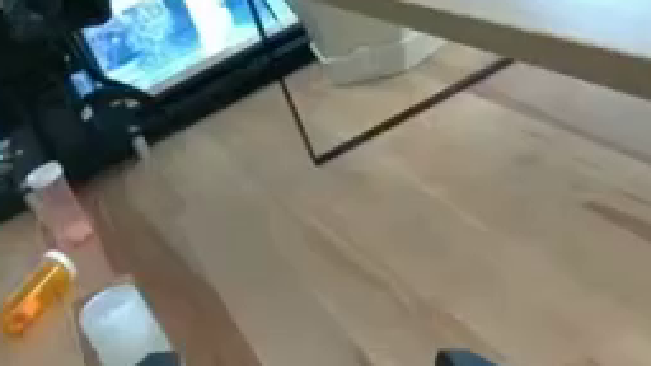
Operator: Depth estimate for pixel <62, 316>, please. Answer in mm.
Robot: 515
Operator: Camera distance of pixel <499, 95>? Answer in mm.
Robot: 571
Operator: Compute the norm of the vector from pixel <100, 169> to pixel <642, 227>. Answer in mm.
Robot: 475
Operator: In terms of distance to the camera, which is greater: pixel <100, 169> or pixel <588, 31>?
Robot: pixel <100, 169>
